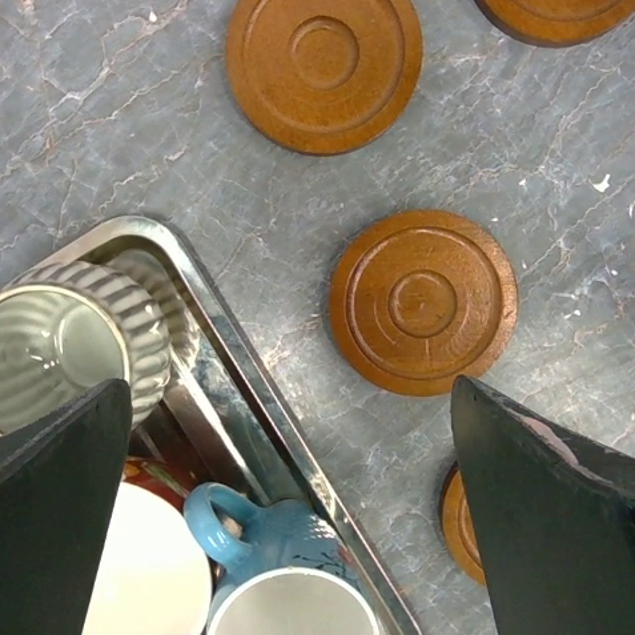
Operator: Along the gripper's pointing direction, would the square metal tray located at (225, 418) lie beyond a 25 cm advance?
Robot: no
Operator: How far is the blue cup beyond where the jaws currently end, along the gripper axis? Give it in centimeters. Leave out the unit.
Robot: 1.7
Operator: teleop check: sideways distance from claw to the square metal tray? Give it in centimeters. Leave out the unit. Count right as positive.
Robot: -4.1
